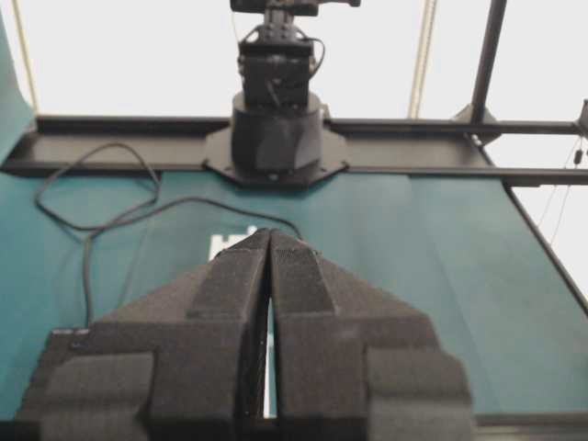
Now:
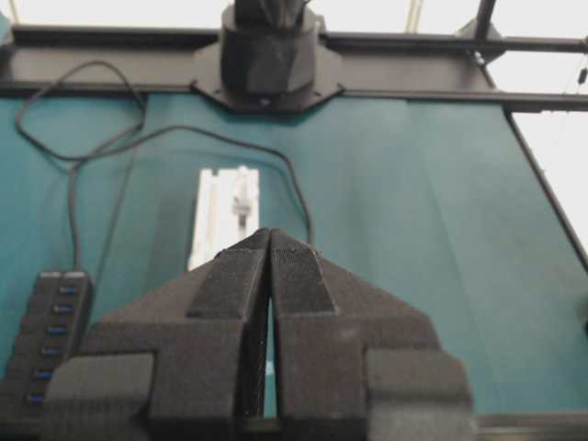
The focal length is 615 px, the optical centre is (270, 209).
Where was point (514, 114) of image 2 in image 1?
[513, 188]
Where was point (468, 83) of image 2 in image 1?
[467, 161]
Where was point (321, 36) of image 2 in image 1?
[325, 121]
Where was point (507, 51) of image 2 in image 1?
[503, 134]
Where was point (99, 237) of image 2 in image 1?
[112, 299]
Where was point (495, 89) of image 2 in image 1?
[494, 166]
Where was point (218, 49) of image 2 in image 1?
[229, 132]
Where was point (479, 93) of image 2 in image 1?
[478, 168]
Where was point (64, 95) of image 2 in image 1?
[83, 173]
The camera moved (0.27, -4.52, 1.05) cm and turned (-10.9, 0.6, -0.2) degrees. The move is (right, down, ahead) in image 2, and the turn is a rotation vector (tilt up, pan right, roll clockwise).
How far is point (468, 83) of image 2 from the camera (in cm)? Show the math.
Match in image 1: (467, 161)
Lens distortion: small
Corrected for the turn = (467, 161) rotated by (10.9, -0.6, 0.2) degrees = (467, 41)
Shift in y = 41 − 83 = -42 px
Pixels from centre = 41 − 209 = -168 px
Depth = (focal length × move down − pixels from centre × move ahead) ÷ shift = (615 × (-4.52) − (-168) × 1.05) ÷ (-42) = (-2779.8 − (-176.4)) ÷ (-42) = -2603.4 ÷ (-42) = 62.0 cm
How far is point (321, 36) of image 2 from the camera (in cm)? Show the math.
Match in image 1: (325, 121)
Lens distortion: small
Corrected for the turn = (325, 121) rotated by (10.9, -0.6, 0.2) degrees = (321, -3)
Shift in y = -3 − 36 = -39 px
Pixels from centre = -3 − 209 = -212 px
Depth = (focal length × move down − pixels from centre × move ahead) ÷ shift = (615 × (-4.52) − (-212) × 1.05) ÷ (-39) = (-2779.8 − (-222.6)) ÷ (-39) = -2557.2 ÷ (-39) = 65.6 cm
